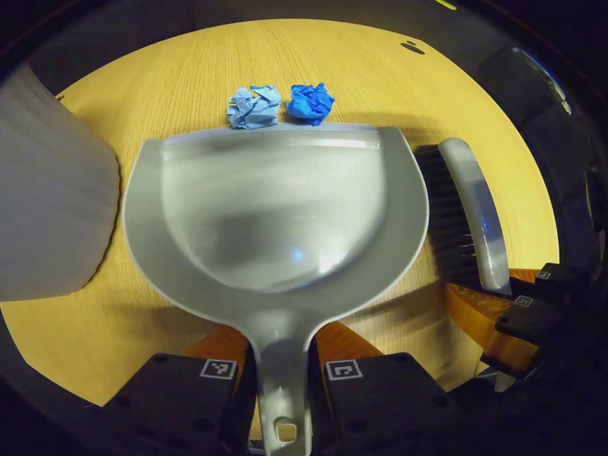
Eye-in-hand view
### Are the camera and the grey dustpan at column 274, row 209 separated by more than 6.1 centimeters?
[1] Yes
[2] No
[1]

### Report the depth value at pixel column 218, row 256.
[1] 56.4 centimeters
[2] 27.8 centimeters
[3] 13.7 centimeters
[4] 114.4 centimeters
[3]

### Farther one, pixel column 356, row 363 or pixel column 360, row 218?
[1] pixel column 360, row 218
[2] pixel column 356, row 363
[1]

### For the log: distance between the grey dustpan at column 274, row 209 and pixel column 218, row 256?
[1] 5.1 centimeters
[2] 22.0 centimeters
[3] 10.6 centimeters
[1]

### Is pixel column 189, row 350 at a shallower depth than pixel column 392, row 297?
[1] No
[2] Yes
[2]

